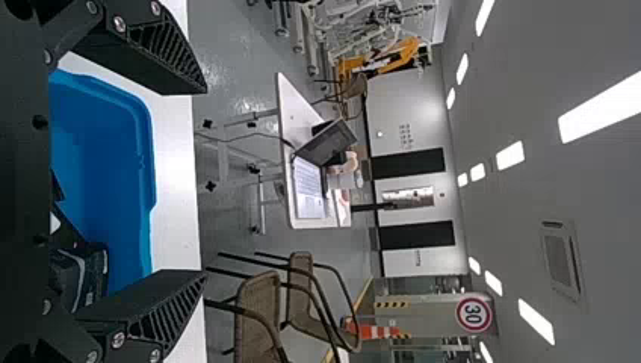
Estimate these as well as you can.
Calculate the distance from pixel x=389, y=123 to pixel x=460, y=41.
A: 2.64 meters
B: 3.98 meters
A
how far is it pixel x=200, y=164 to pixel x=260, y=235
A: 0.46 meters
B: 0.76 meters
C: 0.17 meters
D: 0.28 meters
B
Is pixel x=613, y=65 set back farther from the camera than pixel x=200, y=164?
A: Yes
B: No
A
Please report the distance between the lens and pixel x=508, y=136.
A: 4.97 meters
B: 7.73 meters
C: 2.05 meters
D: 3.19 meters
A
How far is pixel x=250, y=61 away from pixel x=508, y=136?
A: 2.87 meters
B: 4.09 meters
B
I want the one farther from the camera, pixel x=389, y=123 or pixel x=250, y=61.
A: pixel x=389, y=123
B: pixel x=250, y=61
A
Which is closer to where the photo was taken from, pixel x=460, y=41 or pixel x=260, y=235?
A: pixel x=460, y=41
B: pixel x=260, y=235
B
